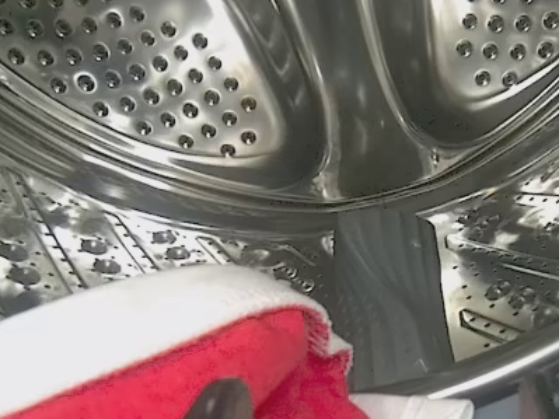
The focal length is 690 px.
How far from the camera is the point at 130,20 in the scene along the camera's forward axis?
1.344ft

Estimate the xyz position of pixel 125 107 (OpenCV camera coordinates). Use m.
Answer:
(-0.090, -0.060, 0.435)

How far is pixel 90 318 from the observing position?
15.4 centimetres

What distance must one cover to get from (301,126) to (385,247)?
9.7cm

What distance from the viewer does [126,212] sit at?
16.75 inches

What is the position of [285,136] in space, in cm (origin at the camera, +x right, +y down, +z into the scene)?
(0.5, -4.4, 43.6)

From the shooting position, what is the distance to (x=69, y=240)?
0.40 m

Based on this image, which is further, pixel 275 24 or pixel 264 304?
pixel 275 24

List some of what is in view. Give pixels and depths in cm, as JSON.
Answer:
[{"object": "steel drum", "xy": [187, 6], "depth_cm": 40.4}]

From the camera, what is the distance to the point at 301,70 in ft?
1.35

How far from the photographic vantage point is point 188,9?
405mm

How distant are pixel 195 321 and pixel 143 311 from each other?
1.2cm

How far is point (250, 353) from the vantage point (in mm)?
147

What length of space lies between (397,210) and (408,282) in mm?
73

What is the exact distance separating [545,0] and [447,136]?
9.2cm

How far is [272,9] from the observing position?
397 mm
